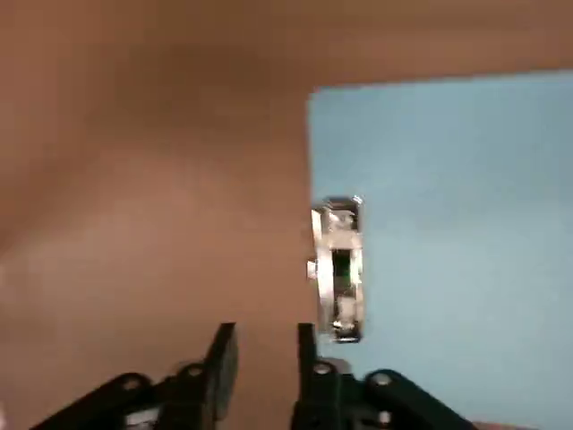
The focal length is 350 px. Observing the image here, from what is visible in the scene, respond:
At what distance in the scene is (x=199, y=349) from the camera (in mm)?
268

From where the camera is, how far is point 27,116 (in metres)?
0.254

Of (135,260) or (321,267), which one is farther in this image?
(135,260)

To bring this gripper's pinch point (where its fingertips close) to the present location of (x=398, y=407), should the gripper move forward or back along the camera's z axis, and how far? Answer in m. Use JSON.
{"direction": "back", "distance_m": 0.066}

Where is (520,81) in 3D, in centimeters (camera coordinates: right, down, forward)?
(11.6, -6.7, 17.1)

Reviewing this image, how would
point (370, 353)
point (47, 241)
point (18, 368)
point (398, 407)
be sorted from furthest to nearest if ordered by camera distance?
point (18, 368) → point (47, 241) → point (370, 353) → point (398, 407)

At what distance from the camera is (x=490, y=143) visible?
7.04 inches

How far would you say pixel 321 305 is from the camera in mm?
213

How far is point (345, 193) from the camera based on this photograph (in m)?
0.202

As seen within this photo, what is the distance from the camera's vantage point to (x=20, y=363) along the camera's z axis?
30.0 cm

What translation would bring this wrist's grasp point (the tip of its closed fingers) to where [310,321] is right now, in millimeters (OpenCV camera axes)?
(24, 18, 86)

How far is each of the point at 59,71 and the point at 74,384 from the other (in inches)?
10.05

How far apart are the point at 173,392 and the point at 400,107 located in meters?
0.168

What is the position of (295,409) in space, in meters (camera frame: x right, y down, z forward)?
(0.002, 0.046, 0.082)

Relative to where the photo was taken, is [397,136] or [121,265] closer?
[397,136]

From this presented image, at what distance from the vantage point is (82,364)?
11.50 inches

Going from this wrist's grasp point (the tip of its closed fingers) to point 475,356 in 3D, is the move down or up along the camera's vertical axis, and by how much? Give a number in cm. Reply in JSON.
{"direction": "down", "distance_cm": 3.0}

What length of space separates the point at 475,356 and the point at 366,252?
91 millimetres

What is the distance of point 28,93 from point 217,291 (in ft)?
0.651

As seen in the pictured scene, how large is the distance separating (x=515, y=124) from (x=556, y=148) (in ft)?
0.077

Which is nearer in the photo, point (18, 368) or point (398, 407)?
point (398, 407)

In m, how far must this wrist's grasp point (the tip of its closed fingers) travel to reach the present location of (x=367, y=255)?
0.082

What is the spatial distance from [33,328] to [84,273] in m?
0.075

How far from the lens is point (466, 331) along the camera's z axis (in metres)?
0.205

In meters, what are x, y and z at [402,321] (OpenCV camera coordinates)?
(0.070, 0.064, 0.211)

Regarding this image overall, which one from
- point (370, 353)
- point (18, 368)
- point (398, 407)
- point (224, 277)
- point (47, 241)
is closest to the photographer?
point (398, 407)

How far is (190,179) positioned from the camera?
241 mm
